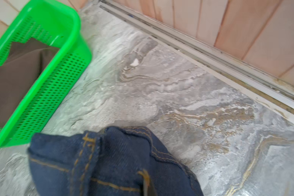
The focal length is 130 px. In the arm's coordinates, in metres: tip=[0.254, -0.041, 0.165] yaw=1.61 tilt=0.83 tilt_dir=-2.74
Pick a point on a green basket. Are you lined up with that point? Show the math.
Green basket: at (58, 78)
Where the gripper would land if it went straight down: (166, 164)
Error right in the picture ≈ -0.226 m
Error up in the picture ≈ 0.176 m
Picture right, in the arm's axes = (cos(yaw), sin(yaw)) = (cos(1.61), sin(1.61)) = (-0.039, 0.999)
Picture up, in the arm's axes = (-sin(yaw), cos(yaw)) = (-0.999, -0.039)
Move = error right · picture right + error up · picture up = -0.226 · (-0.039, 0.999) + 0.176 · (-0.999, -0.039) = (-0.167, -0.233) m
Target = tip + move = (0.254, -0.041) + (-0.167, -0.233) = (0.087, -0.274) m
Distance to move = √((-0.167)² + (-0.233)²) = 0.287 m
Lined up (within 0.02 m)? 0.287 ≥ 0.02, so no
